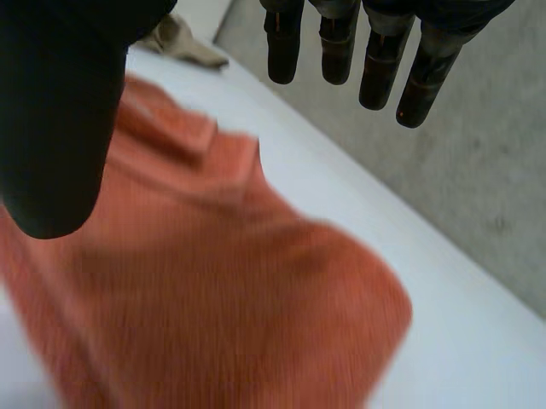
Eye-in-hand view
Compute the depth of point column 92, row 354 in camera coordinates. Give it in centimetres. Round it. around 13 centimetres
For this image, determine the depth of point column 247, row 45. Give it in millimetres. around 830 millimetres
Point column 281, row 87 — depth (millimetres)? around 776 millimetres
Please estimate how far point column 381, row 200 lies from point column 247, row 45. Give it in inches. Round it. around 21 inches
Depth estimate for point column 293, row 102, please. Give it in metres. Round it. around 0.76 metres
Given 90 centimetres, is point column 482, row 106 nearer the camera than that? yes
